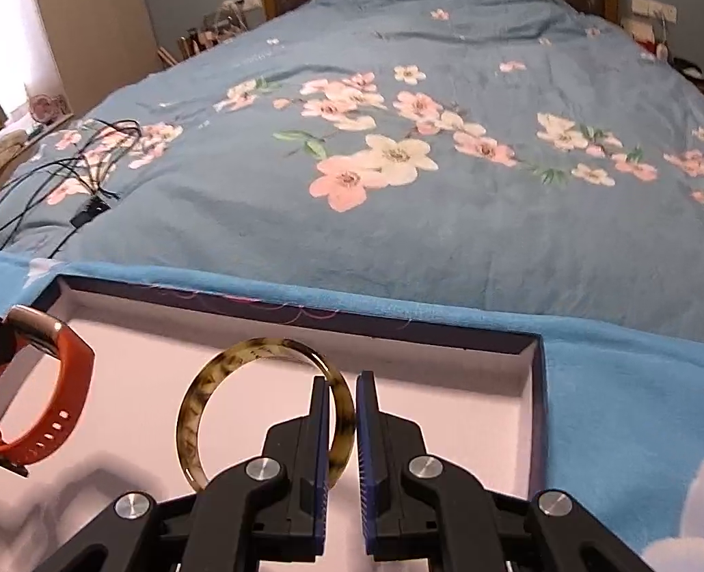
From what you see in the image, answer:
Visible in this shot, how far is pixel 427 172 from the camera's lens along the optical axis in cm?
43.4

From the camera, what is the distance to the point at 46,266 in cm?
30.0

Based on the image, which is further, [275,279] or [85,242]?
[85,242]

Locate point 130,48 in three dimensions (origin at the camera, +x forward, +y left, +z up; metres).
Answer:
(2.096, 1.405, 1.521)

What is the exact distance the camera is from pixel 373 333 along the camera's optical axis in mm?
189

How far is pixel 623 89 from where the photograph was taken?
2.324ft

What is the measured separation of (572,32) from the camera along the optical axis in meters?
1.093

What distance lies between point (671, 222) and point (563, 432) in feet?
1.222

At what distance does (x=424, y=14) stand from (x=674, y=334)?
56.87 inches

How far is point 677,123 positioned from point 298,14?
4.711ft

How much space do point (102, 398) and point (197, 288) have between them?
0.088 meters

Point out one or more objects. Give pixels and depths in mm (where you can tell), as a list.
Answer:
- bed [440, 100]: 644 mm
- tortoiseshell bangle [228, 407]
- light blue blanket [679, 400]: 152 mm

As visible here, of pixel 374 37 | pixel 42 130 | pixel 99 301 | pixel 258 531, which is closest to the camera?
pixel 258 531

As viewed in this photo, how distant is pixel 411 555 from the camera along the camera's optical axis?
65 millimetres

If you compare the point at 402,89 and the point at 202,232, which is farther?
the point at 402,89

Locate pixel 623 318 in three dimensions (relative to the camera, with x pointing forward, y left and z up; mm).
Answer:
(302, -230, -28)

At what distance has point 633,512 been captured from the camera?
0.408 feet

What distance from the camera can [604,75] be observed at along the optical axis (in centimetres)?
77.3
